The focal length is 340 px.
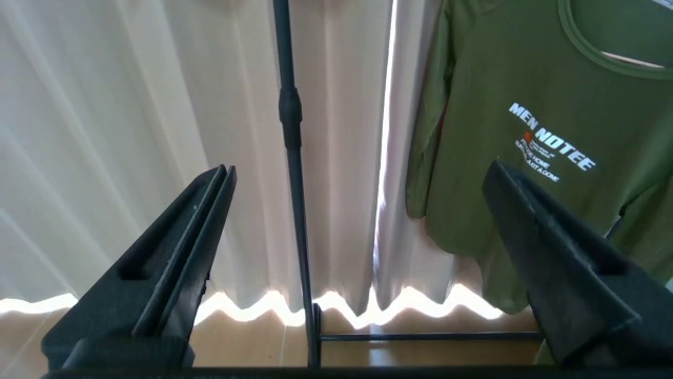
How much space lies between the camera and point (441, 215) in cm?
76.8

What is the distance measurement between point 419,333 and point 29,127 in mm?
1154

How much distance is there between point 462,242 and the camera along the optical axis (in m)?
0.754

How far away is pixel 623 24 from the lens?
15.67 inches

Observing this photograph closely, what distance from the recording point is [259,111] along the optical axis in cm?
74.2

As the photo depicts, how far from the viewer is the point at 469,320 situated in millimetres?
1097

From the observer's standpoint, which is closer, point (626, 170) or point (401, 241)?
point (626, 170)

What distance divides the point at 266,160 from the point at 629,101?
0.659 meters

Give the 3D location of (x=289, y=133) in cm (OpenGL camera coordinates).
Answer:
(-6.3, 8.4, -53.0)

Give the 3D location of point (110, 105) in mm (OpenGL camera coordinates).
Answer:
(-451, 168, -703)

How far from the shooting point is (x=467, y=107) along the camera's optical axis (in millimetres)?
610

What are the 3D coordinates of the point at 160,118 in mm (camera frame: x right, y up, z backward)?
(-371, 152, -749)

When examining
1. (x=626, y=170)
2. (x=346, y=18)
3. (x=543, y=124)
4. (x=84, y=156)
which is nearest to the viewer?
(x=626, y=170)

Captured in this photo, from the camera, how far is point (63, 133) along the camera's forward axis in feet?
2.463

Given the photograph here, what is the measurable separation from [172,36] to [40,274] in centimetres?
98.9

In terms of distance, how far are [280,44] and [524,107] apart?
381 millimetres

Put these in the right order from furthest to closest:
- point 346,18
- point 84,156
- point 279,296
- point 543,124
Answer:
point 279,296 → point 84,156 → point 346,18 → point 543,124

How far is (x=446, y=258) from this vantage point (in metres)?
0.971

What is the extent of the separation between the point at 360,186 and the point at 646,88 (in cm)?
53.7

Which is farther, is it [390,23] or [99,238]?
[99,238]

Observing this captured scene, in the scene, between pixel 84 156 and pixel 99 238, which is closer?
pixel 84 156

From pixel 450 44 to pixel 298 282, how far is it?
0.781m

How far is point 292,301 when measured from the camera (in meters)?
1.116
